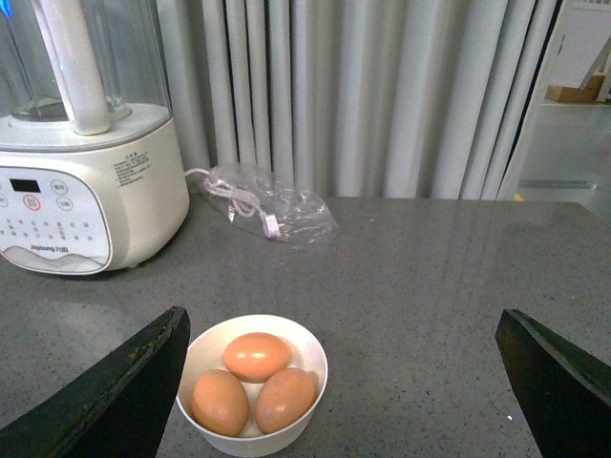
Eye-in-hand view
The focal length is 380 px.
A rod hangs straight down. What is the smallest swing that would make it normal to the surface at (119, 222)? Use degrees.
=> 89
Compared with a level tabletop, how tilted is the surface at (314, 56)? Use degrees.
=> 88
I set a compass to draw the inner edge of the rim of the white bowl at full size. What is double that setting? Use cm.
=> 10.8
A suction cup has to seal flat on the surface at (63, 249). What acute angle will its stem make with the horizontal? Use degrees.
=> 1
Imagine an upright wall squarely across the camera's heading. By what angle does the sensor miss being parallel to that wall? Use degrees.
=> 30
